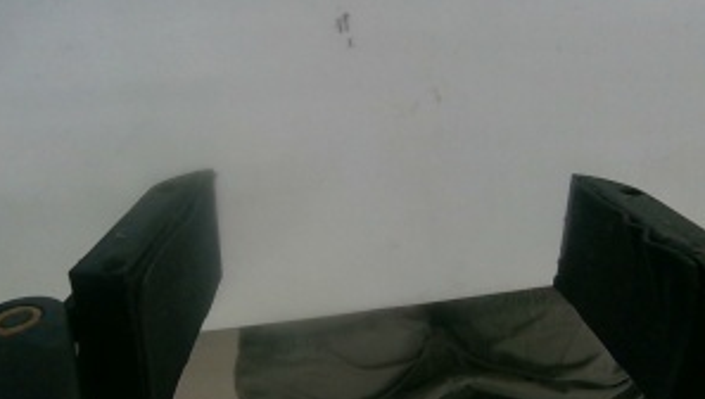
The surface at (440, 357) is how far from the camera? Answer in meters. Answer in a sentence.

The camera is separated from the surface at (440, 357) by 0.487 m.

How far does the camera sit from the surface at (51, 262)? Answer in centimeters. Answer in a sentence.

The surface at (51, 262) lies at roughly 27.7 cm from the camera.

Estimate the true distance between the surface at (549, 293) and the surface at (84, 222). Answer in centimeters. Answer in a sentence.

The real-world distance between the surface at (549, 293) and the surface at (84, 222) is approximately 36.5 cm.

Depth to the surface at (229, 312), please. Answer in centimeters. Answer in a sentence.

The surface at (229, 312) sits 29.9 cm from the camera.

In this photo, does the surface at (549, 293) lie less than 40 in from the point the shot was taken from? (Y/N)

Y

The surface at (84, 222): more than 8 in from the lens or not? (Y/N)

Y

